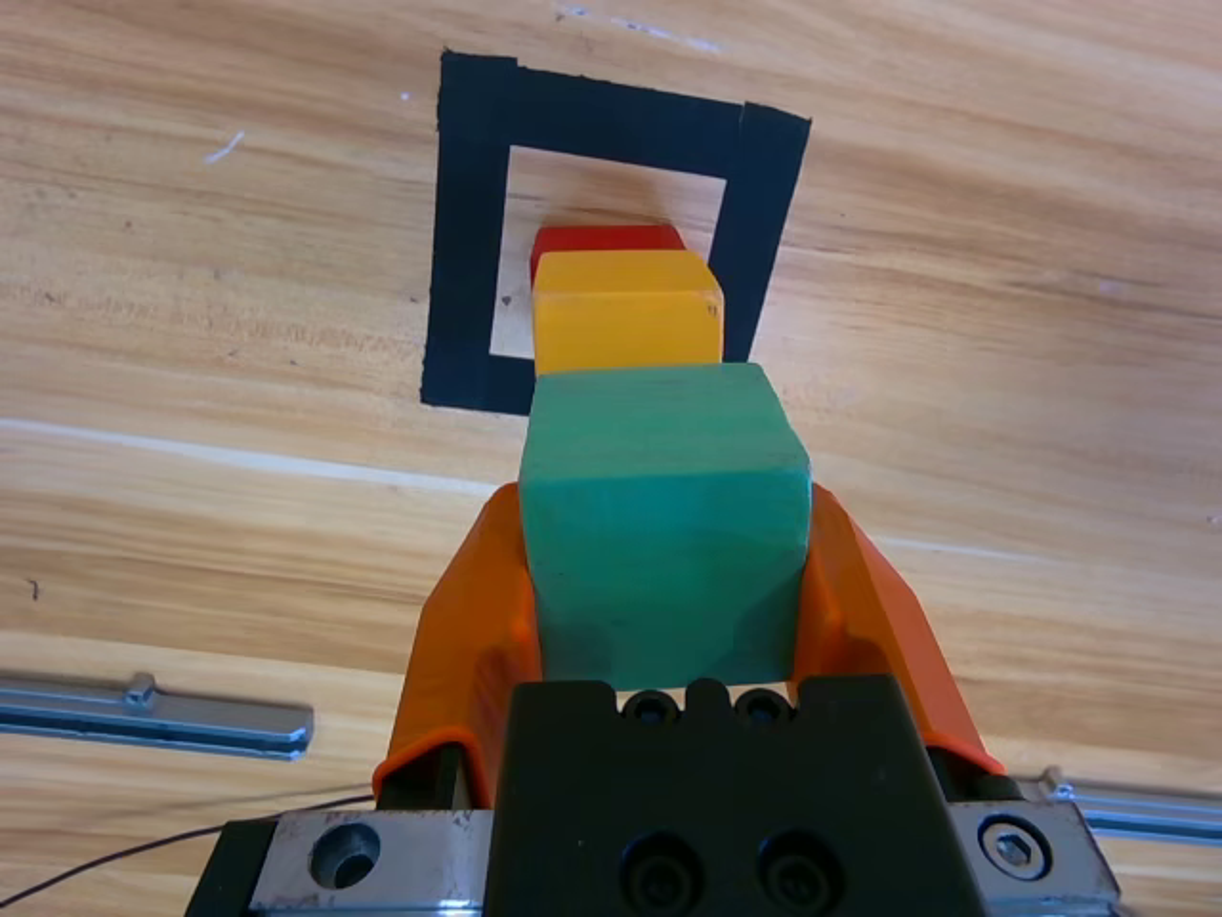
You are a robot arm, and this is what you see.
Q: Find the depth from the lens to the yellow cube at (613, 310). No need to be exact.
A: 15 cm
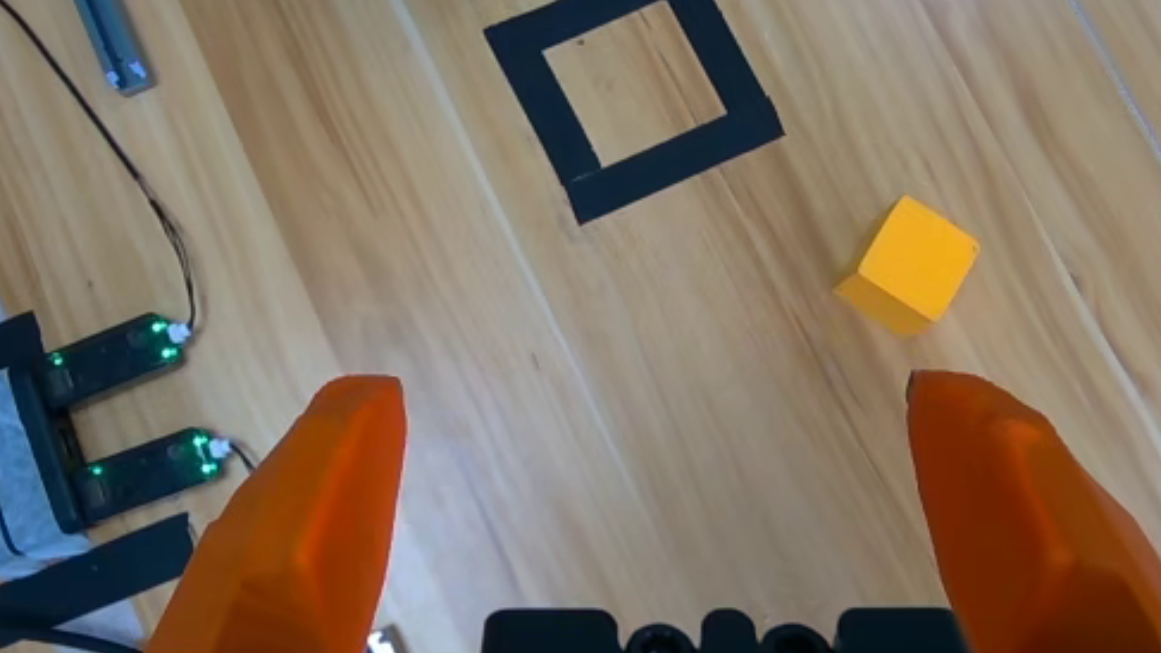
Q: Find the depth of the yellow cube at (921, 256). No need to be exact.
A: 37 cm
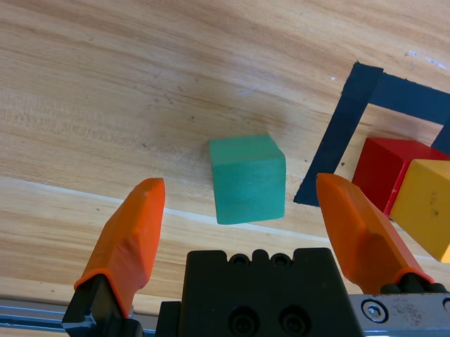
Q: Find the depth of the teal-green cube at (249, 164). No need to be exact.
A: 15 cm
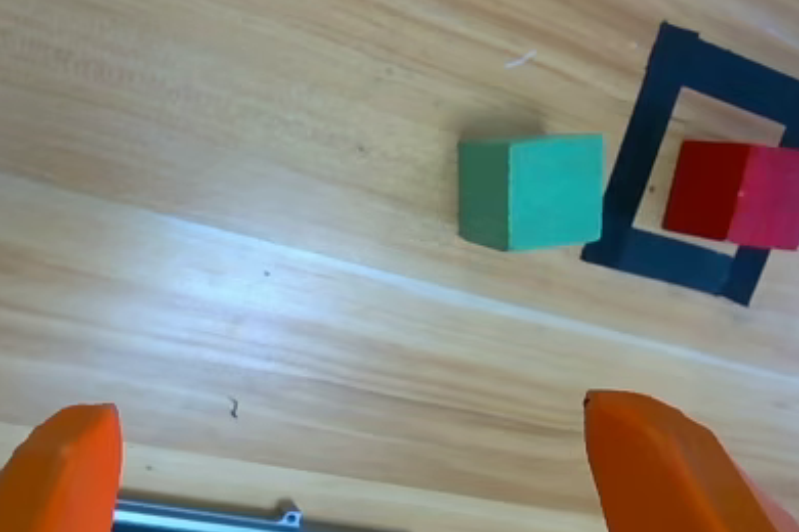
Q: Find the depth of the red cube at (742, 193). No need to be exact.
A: 32 cm
